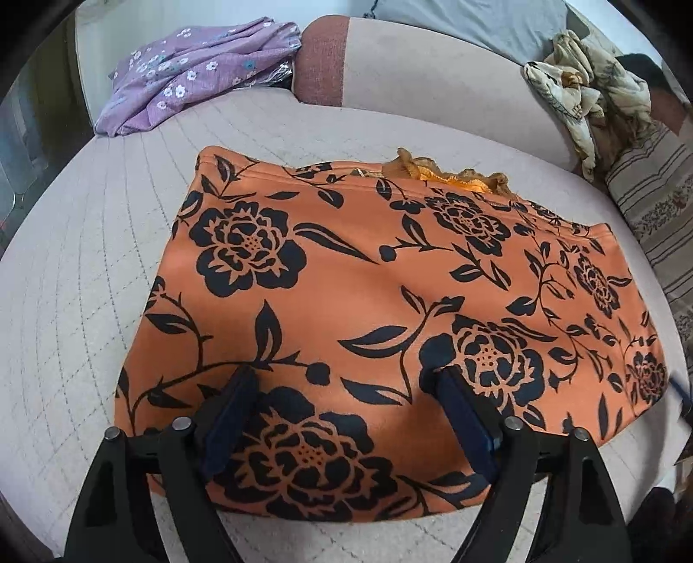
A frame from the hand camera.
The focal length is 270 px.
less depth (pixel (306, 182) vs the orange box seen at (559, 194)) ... Not in view.
pink bolster (x, y) ... (390, 65)
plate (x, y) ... Plate not visible.
